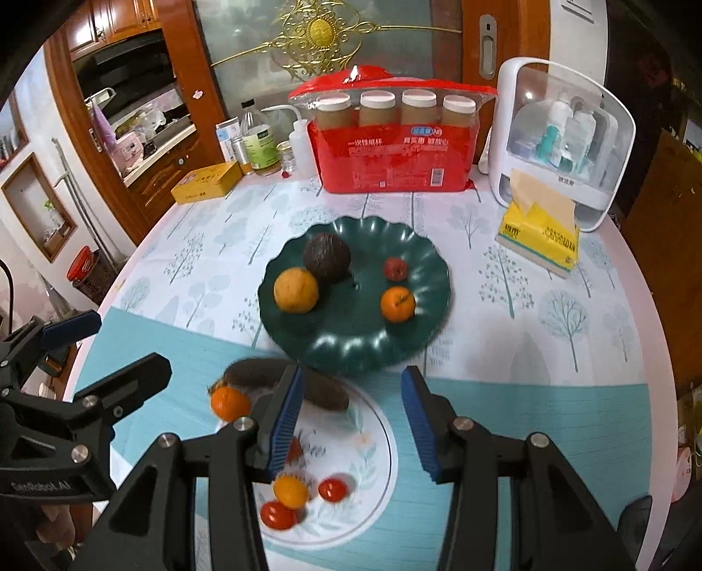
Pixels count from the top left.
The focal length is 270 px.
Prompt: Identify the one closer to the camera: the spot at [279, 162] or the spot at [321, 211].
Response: The spot at [321, 211]

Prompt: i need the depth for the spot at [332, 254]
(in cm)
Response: Approx. 31.8 cm

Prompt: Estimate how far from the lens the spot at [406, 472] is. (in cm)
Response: Approx. 22.1 cm

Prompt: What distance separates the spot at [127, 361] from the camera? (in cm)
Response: Approx. 32.2 cm

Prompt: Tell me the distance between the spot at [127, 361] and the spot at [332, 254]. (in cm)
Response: Approx. 38.2 cm

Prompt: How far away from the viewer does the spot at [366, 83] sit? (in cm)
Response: Approx. 30.9 cm

